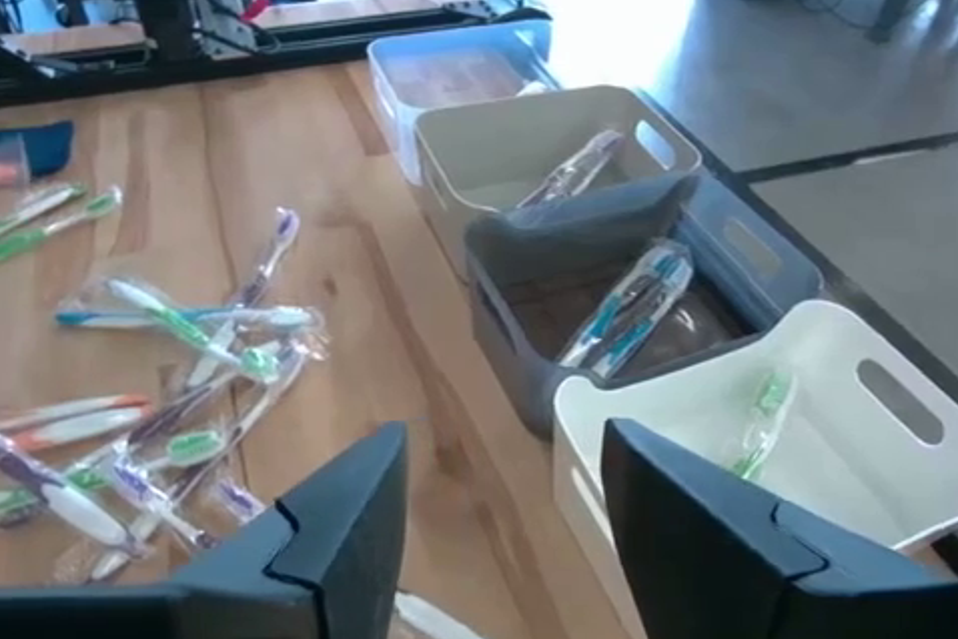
<question>For a robot that picked up the grey bin at (548, 267), which way would it carry it to reach the white bin at (898, 471), left or right in the frame?
1: right
2: left</question>
<answer>1</answer>
<question>Direction in the image for moving the white bin at (898, 471) to the grey bin at (548, 267)? Pick up or down.
1: down
2: up</question>
<answer>2</answer>
